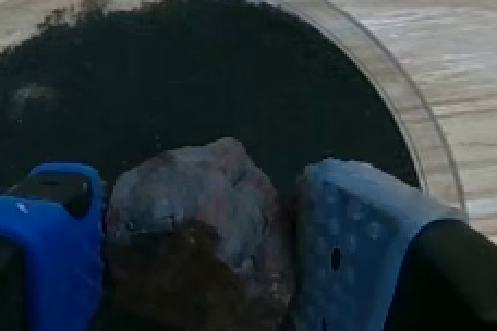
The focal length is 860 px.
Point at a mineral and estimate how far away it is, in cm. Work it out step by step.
Position in the image: (188, 234)
Opposite edges: (107, 236), (291, 236)
Size in the image = 291 − 107 = 184 px
Physical size ≈ 3.0 cm
Depth = focal length × physical size ÷ size in the image = 860 × 3.0 ÷ 184 = 14.0 cm
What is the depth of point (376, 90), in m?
0.13
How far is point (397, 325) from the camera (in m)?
0.12
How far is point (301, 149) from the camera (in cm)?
13.0
